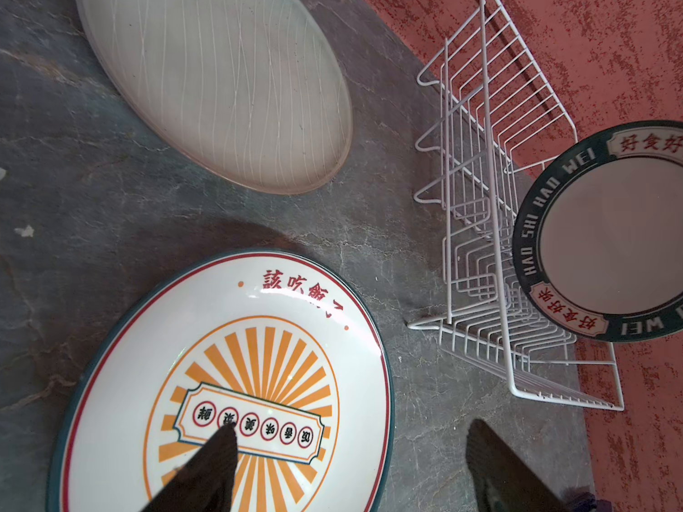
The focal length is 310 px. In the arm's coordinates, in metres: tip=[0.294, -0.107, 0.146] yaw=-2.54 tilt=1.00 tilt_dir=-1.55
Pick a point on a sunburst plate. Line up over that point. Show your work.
Sunburst plate: pixel (226, 395)
Where the gripper would land: (219, 405)
Gap right in the picture ≈ 0.003 m
Gap up in the picture ≈ 0.005 m
Picture right, in the arm's axes = (cos(yaw), sin(yaw)) = (cos(-2.54), sin(-2.54)) = (-0.824, -0.566)
Picture up, in the arm's axes = (-sin(yaw), cos(yaw)) = (0.566, -0.824)
Move = gap right × picture right + gap up × picture up = 0.003 × (-0.824, -0.566) + 0.005 × (0.566, -0.824) = (0.000, -0.006) m
New position = tip + move = (0.294, -0.107) + (0.000, -0.006) = (0.294, -0.113) m
Length of the move = √(0.000² + (-0.006)²) = 0.006 m
Lined up before moving (within 0.02 m)? 0.006 < 0.02, so yes
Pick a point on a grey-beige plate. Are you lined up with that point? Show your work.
Grey-beige plate: pixel (223, 89)
Where the gripper would land: (219, 405)
Gap right in the picture ≈ -0.024 m
Gap up in the picture ≈ 0.208 m
Picture right, in the arm's axes = (cos(yaw), sin(yaw)) = (cos(-2.54), sin(-2.54)) = (-0.824, -0.566)
Picture up, in the arm's axes = (-sin(yaw), cos(yaw)) = (0.566, -0.824)
Move = gap right × picture right + gap up × picture up = -0.024 × (-0.824, -0.566) + 0.208 × (0.566, -0.824) = (0.138, -0.158) m
New position = tip + move = (0.294, -0.107) + (0.138, -0.158) = (0.432, -0.265) m
Length of the move = √(0.138² + (-0.158)²) = 0.210 m
Lined up (within 0.02 m)? 0.210 ≥ 0.02, so no
